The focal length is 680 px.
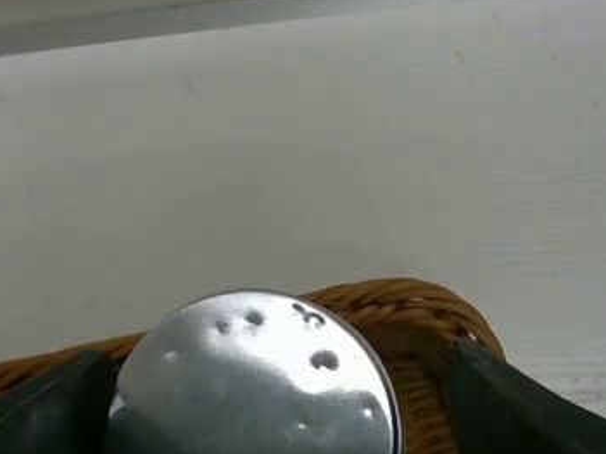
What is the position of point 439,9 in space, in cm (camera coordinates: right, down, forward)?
(6.8, -10.9, 34.8)

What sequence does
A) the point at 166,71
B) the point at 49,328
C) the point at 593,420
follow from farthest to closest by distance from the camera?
the point at 166,71
the point at 49,328
the point at 593,420

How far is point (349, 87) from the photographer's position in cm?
33.7

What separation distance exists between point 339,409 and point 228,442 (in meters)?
0.02

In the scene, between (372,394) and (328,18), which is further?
(328,18)

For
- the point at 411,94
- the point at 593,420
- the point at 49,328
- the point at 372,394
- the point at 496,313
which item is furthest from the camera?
the point at 411,94

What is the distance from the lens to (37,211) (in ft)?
1.09

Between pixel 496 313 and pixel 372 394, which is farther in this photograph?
pixel 496 313

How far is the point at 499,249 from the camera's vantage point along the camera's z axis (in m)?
0.30

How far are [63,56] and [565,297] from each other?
27.8 centimetres

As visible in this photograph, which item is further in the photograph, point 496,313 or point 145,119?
point 145,119

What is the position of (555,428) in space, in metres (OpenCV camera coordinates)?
(0.035, 0.028, 0.092)

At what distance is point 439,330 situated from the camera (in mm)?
226

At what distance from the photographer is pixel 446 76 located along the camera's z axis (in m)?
0.33

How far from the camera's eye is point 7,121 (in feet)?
1.16

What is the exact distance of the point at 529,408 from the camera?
10.0cm

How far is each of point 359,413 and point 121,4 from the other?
0.32m

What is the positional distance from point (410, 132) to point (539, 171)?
62 millimetres

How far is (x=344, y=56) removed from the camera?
0.34m

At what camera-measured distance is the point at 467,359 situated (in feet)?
0.44

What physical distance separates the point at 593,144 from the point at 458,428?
212 mm

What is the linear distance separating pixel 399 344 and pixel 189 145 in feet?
0.49

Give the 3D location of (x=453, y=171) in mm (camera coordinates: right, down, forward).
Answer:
(69, -25, 313)
